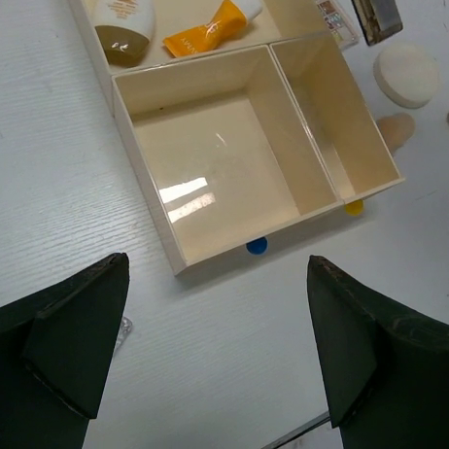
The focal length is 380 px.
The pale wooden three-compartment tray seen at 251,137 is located 276 millimetres from the end effector's fingertips.
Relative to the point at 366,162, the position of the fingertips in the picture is lower.
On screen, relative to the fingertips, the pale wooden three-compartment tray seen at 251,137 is higher.
